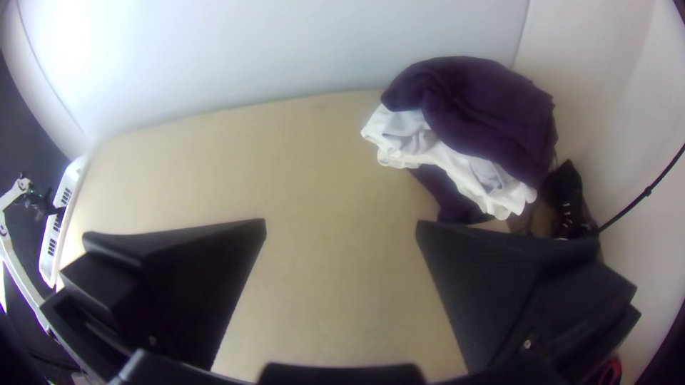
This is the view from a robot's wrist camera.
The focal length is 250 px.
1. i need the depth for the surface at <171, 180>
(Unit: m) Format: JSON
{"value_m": 0.453}
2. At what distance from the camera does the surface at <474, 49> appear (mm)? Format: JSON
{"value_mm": 565}
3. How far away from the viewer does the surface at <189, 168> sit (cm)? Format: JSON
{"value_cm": 46.7}
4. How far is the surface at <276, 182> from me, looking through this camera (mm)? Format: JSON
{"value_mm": 426}
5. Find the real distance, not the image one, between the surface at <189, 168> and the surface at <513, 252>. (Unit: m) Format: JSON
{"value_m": 0.568}
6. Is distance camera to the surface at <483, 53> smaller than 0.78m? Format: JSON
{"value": true}
